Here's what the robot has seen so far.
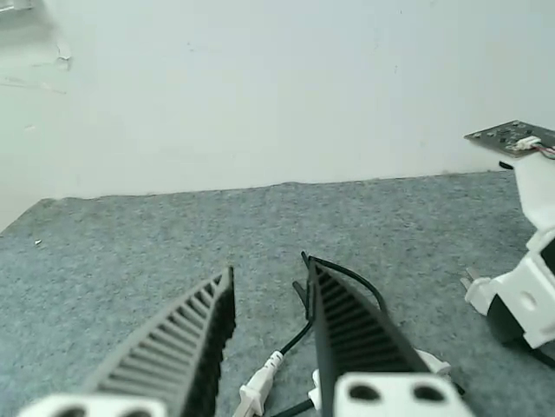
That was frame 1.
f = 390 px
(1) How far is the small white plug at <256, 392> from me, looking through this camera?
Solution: about 9.5 inches
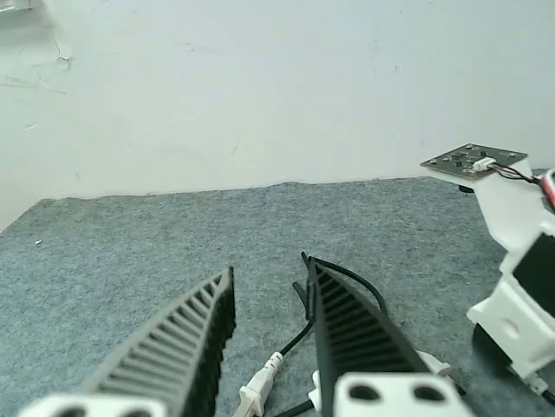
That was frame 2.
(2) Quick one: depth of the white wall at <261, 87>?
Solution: about 17.1 inches
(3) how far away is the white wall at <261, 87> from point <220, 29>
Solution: about 2.8 inches
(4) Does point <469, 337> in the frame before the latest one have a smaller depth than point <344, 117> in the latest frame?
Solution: yes
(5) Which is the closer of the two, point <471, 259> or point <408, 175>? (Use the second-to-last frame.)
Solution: point <471, 259>
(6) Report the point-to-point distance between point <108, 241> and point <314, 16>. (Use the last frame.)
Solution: about 12.9 inches
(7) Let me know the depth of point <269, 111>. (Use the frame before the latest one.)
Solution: about 17.7 inches
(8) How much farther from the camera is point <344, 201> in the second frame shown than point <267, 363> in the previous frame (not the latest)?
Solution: 7.0 inches
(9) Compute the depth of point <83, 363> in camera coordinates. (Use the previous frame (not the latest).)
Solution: about 11.8 inches
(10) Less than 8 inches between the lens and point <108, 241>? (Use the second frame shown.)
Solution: no
